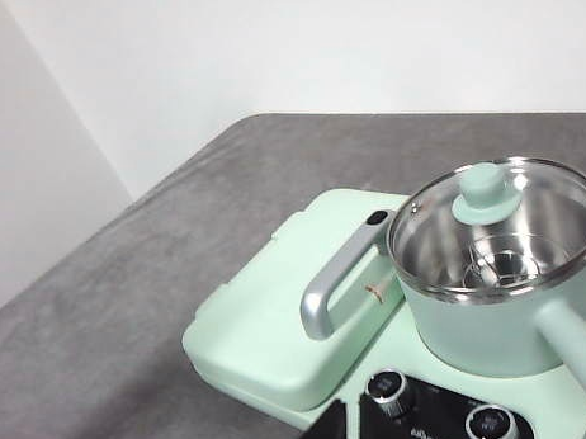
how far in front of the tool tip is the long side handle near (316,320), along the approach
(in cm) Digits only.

31.0

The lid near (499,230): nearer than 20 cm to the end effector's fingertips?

no

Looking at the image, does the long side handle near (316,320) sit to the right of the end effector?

no

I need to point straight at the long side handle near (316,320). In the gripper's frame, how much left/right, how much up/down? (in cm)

left 2.7, then down 12.4

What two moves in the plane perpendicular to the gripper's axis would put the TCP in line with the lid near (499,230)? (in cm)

right 11.1, then down 4.8

